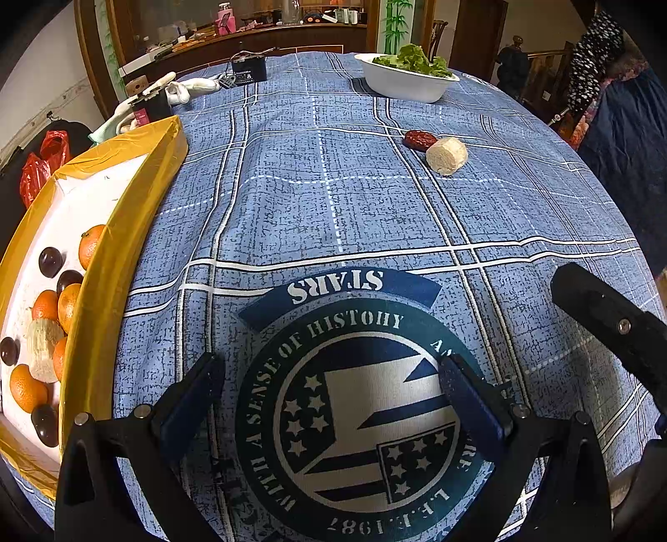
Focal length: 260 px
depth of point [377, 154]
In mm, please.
Roughly 195 millimeters
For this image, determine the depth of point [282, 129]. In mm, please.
Roughly 213 millimeters
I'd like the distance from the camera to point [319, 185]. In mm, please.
Roughly 173 millimeters
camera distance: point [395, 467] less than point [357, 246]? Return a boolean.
True
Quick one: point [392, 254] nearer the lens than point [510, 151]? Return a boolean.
True
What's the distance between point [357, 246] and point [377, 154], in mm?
Roughly 103 millimeters
